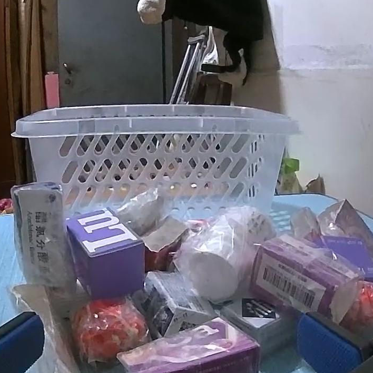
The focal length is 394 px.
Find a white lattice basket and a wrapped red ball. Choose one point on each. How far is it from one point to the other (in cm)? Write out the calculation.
White lattice basket: at (155, 153), depth ≈ 36.5 cm
Wrapped red ball: at (109, 327), depth ≈ 22.2 cm
Offset in the image plane ≈ 12.9 cm
Depth offset = 36.5 - 22.2 = 14.3 cm
Distance = √(offset in the image plane² + depth offset²) = √(12.9² + 14.3²) = 19.3 cm
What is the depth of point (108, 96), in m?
2.69
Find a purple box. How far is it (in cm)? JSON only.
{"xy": [193, 371], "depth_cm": 17.7}
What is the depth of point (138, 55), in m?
2.66
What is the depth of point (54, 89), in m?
2.58
